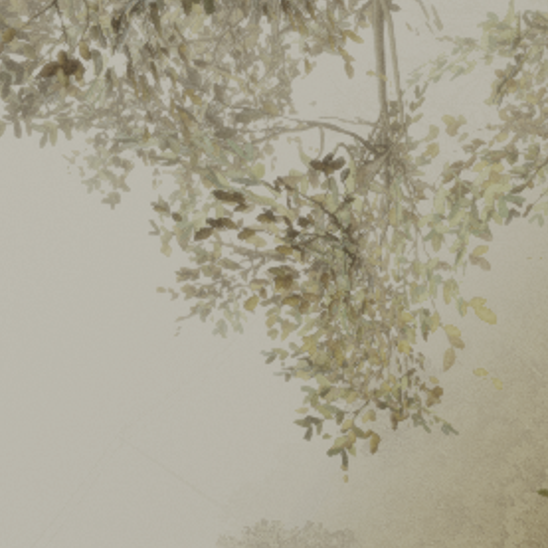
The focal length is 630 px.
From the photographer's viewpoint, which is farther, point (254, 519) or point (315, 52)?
point (254, 519)

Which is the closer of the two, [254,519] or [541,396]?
[541,396]

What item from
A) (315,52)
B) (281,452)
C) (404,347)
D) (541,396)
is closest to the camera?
(404,347)

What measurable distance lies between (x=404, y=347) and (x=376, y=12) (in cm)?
242

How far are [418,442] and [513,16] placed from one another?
12672mm

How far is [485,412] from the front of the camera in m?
12.2

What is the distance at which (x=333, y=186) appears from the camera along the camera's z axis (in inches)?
182

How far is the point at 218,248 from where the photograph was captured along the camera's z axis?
509 centimetres

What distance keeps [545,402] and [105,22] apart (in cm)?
929

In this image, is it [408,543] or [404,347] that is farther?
[408,543]

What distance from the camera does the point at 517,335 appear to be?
14.2m

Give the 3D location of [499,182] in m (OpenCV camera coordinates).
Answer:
(1.39, -0.51, 4.16)

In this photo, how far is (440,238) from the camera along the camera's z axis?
166 inches

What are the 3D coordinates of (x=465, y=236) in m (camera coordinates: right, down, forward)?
(1.17, -0.19, 4.02)

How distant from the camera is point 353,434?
4.19 m

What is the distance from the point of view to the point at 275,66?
6.51 m

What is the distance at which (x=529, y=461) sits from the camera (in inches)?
350

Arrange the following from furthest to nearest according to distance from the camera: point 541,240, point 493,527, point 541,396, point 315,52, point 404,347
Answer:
point 541,240 → point 541,396 → point 493,527 → point 315,52 → point 404,347

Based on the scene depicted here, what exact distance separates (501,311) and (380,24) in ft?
45.4

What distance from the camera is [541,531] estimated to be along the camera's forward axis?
6.89 m

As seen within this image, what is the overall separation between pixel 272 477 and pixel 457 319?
75.4ft

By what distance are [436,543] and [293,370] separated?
21.9 feet
